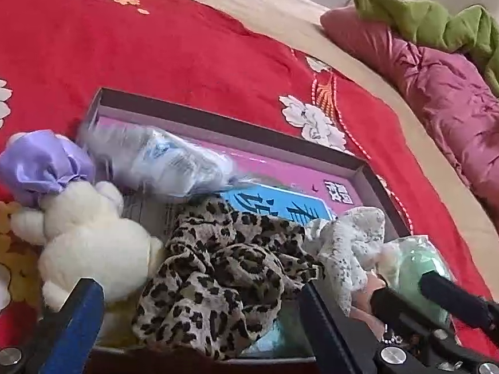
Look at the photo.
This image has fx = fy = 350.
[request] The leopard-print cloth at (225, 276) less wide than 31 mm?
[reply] no
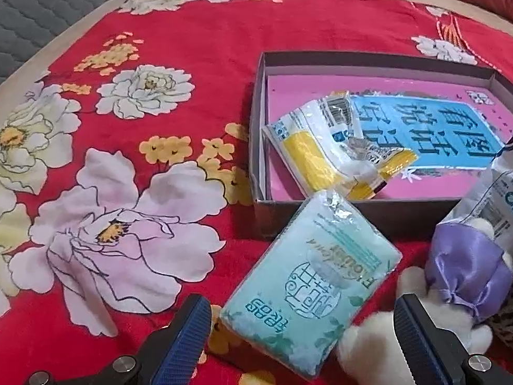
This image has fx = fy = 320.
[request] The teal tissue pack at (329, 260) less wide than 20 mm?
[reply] no
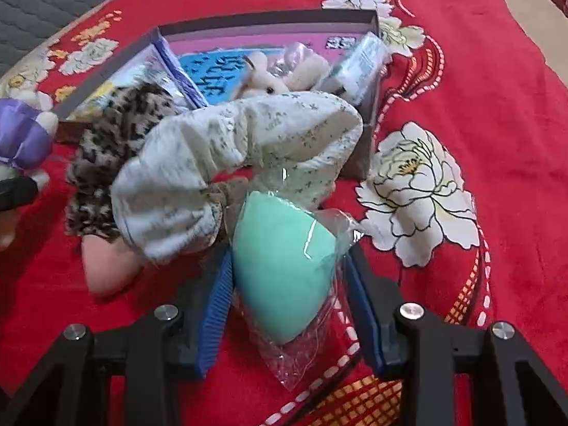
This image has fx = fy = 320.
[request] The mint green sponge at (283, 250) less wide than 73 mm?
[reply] yes
